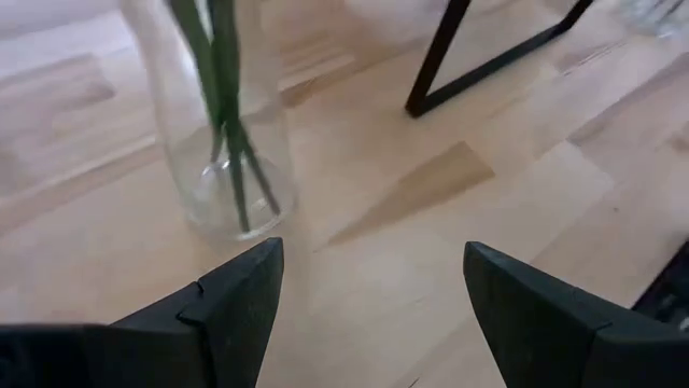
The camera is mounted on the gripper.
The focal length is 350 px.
Query: How far are the pincers' tips from the vase at (233,190)?
Result: Measured at the fingertips, my distance to the vase at (233,190) is 10.9 centimeters.
